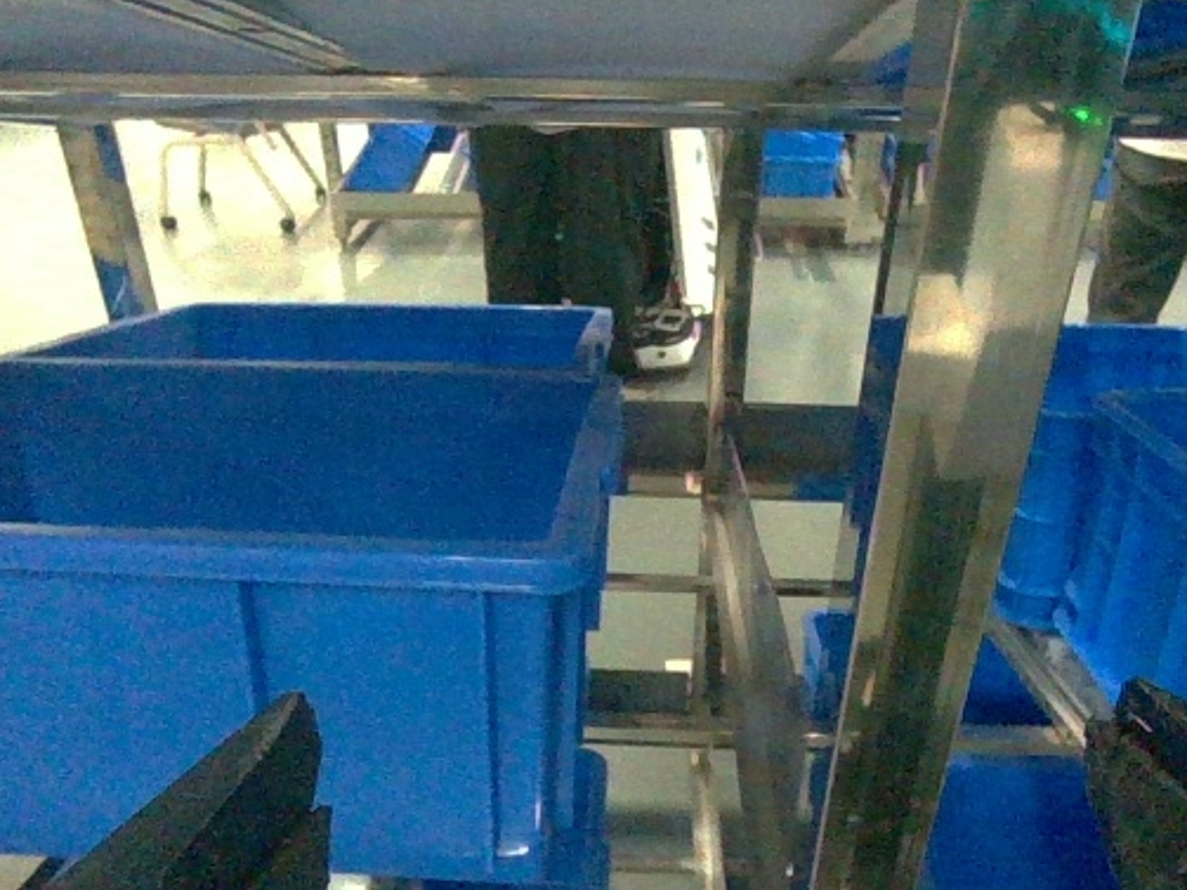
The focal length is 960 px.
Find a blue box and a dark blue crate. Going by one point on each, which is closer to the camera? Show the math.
Blue box: pixel (319, 565), depth ≈ 36.6 cm
Dark blue crate: pixel (220, 334), depth ≈ 101.1 cm
Depths: 36.6 < 101.1
Closer: blue box
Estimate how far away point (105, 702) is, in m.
0.418
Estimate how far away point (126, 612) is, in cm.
39.3
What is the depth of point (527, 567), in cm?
36.7
